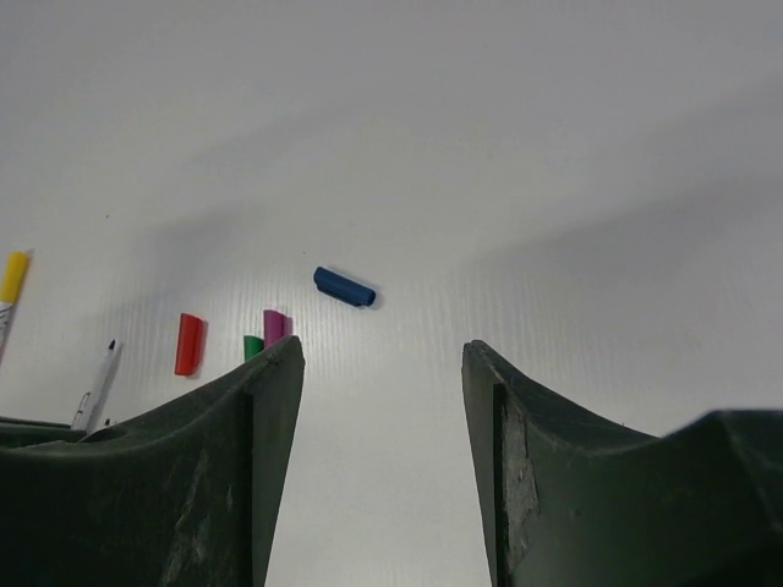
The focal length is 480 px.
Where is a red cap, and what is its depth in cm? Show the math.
Location: (191, 327)
Edges: (186, 374), (193, 316)
Size in pixels = √((193 − 186)² + (374 − 316)²) = 58 px
Real size ≈ 3.9 cm
Depth = focal length × real size ÷ size in pixels = 480 × 3.9 ÷ 58 = 32.3 cm
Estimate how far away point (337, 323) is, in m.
0.303
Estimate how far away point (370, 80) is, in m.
0.352
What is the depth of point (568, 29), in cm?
31.9
